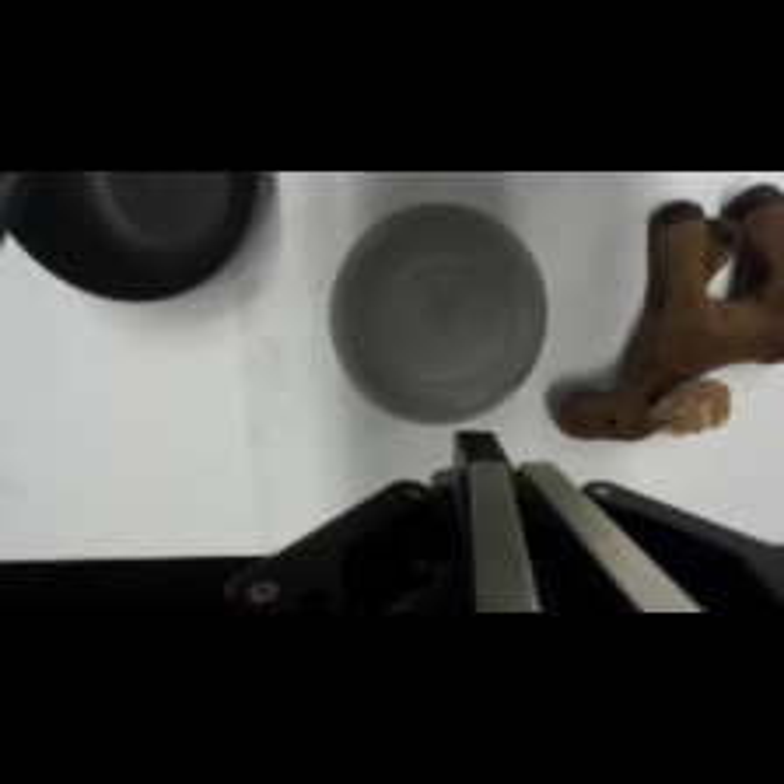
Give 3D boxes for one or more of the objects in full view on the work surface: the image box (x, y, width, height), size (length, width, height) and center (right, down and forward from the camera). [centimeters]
1. gray bowl: [329, 203, 221, 221], [15.6, 15.4, 6.2], [3.3, -5.8, 32.0] cm

